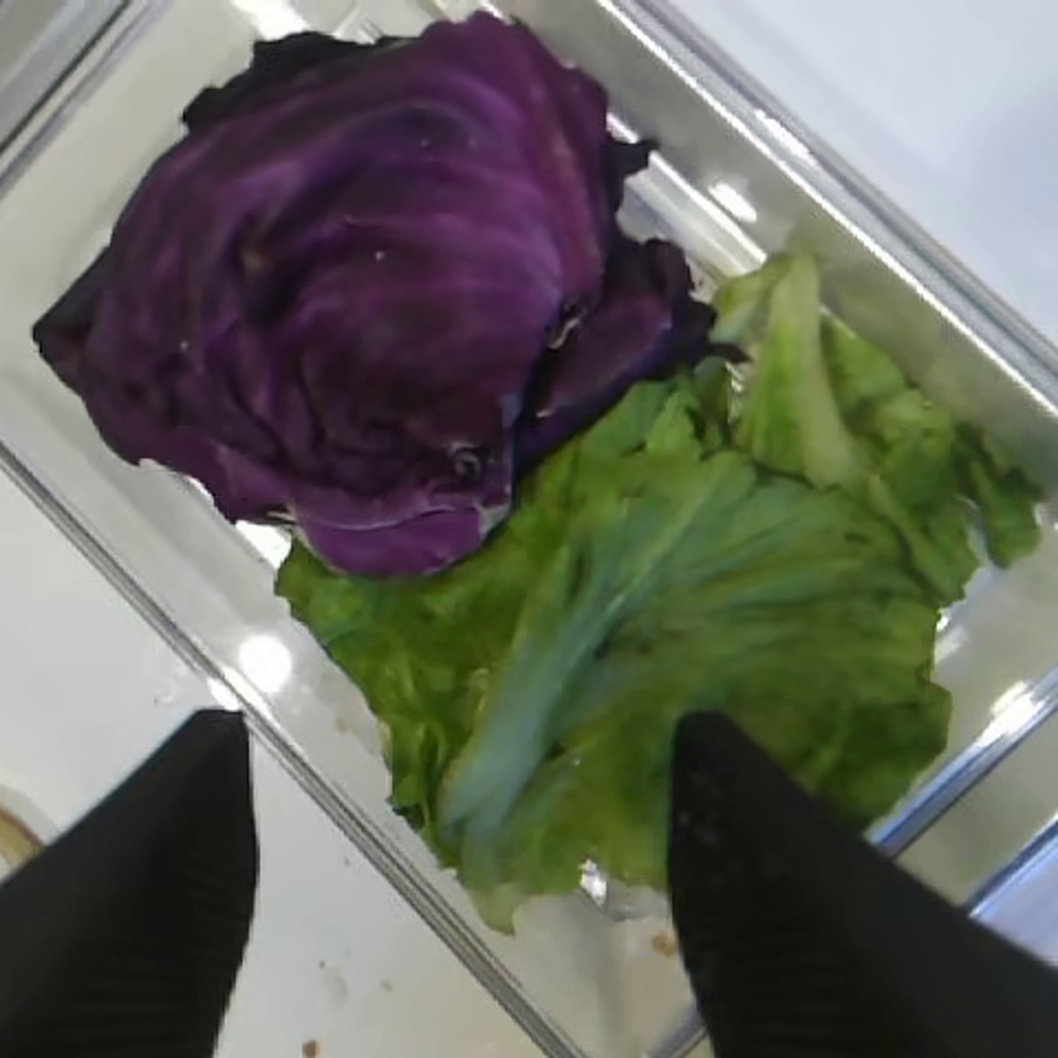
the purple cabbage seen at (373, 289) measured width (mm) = 107
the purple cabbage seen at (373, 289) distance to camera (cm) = 19.4
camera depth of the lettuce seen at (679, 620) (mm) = 194
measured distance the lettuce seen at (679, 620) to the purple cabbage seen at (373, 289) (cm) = 8.1
